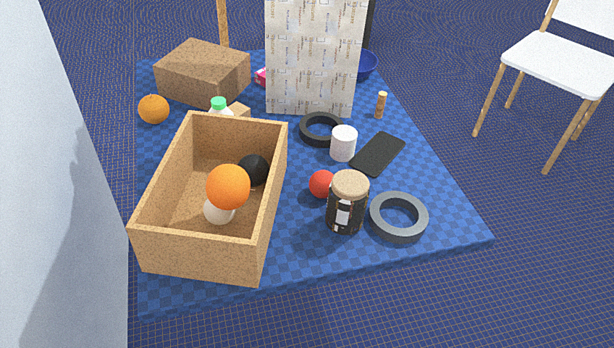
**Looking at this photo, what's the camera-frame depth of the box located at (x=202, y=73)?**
About 102.7 cm

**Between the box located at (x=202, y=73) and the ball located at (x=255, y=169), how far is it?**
About 32.6 cm

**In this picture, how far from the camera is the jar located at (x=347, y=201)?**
About 75.1 cm

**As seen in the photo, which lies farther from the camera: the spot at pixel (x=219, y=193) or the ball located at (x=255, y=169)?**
The ball located at (x=255, y=169)

